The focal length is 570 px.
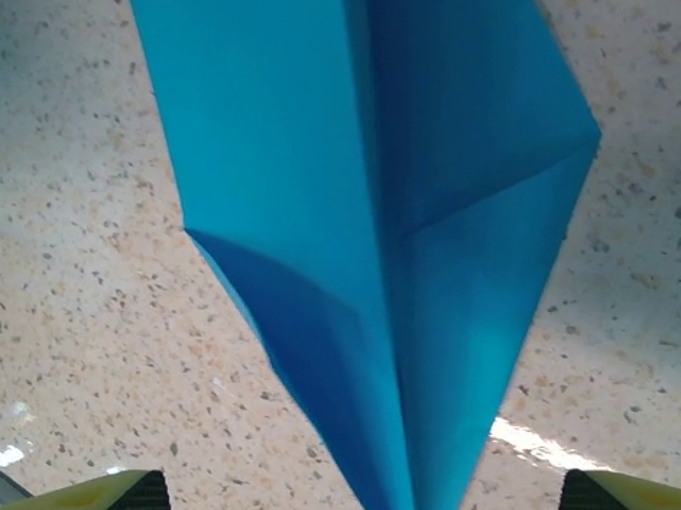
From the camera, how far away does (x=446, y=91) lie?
0.14 metres

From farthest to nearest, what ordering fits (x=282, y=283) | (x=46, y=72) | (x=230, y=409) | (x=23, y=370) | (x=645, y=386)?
1. (x=23, y=370)
2. (x=46, y=72)
3. (x=230, y=409)
4. (x=282, y=283)
5. (x=645, y=386)

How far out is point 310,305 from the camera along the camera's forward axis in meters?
0.16

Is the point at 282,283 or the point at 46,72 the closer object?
the point at 282,283

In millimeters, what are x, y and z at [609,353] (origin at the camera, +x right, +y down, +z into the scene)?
(65, 24, 133)

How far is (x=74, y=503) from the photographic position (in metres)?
0.07

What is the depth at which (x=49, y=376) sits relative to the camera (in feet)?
0.76

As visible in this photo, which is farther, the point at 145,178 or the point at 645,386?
the point at 145,178

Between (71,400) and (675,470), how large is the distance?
0.21m

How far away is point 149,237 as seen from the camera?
0.20 meters

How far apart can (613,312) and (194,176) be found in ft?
0.42

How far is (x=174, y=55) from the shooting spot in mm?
175

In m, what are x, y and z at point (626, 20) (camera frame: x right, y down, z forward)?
(0.063, -0.052, 0.125)

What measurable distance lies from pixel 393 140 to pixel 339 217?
2.4 cm

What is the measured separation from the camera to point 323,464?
17.5 centimetres

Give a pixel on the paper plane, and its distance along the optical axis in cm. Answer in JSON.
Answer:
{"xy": [385, 224], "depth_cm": 14.4}

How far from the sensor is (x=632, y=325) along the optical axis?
13.0 cm
